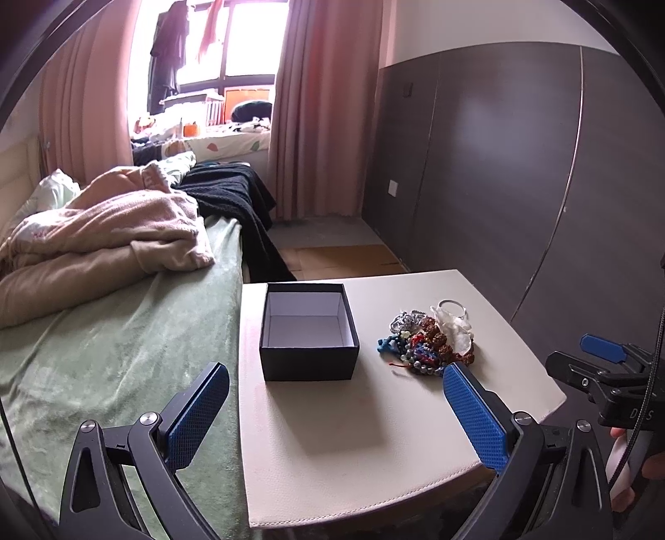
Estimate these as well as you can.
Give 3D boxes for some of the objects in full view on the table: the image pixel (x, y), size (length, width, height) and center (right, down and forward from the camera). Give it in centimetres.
1. black open box: [308, 332], [11.8, 11.0, 5.8], [-3.3, 7.2, 30.1] cm

